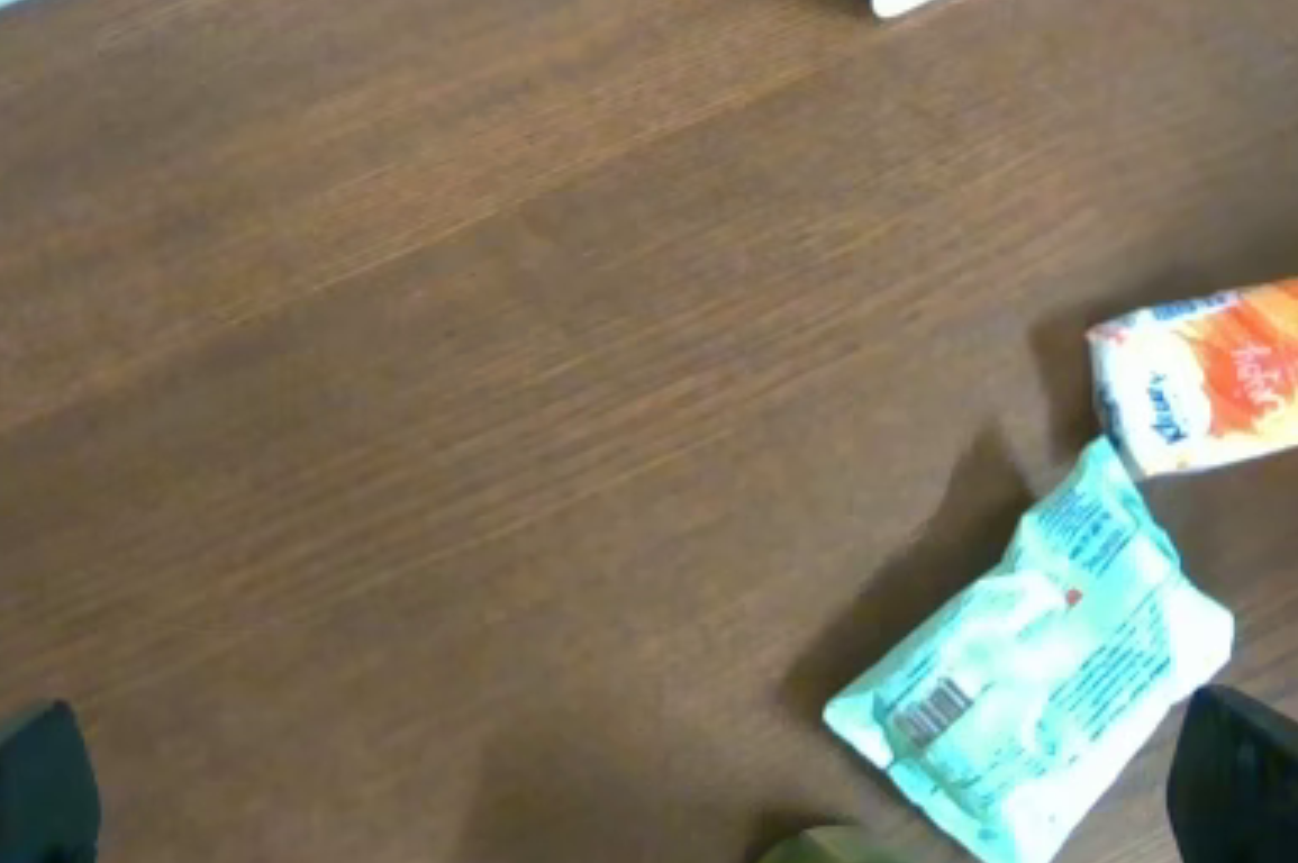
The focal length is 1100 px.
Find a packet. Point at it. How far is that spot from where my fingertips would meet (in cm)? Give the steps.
Where the fingertips would meet: pixel (630, 760), depth ~ 9.5 cm
Packet: pixel (1009, 706), depth ~ 34.0 cm
Ahead = object depth - fingertip depth = 34.0 - 9.5 = 24.5 cm
Right of the fingertips ~ 11.5 cm
Down from the fingertips ~ 7.0 cm
Straight-line distance = sqrt(ahead**2 + right**2 + down**2) = sqrt(24.5**2 + 11.5**2 + 7.0**2) = 28.0 cm
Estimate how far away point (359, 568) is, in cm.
37.0
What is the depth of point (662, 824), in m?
0.36
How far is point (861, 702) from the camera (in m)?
0.35
